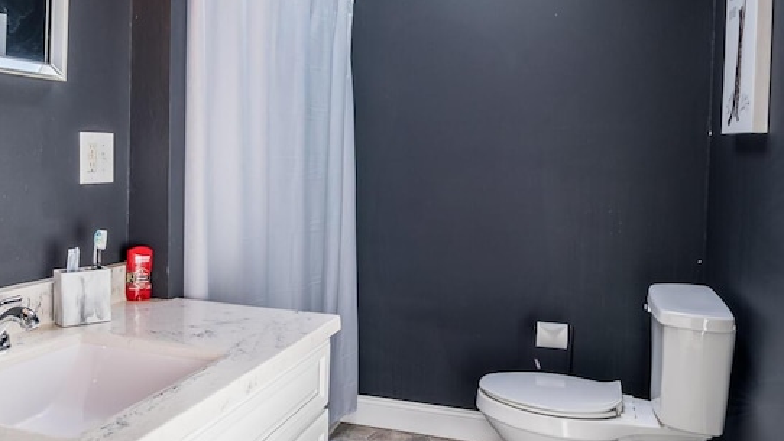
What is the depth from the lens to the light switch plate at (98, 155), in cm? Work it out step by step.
Opposite edges: (95, 131), (95, 185)
Real size across the line of sight ≈ 12.6 cm
Size in pixels = 185 − 131 = 54 px
Focal length ≈ 720 px
Depth = focal length × real size / size in pixels = 720 × 12.6 / 54 = 168.0 cm
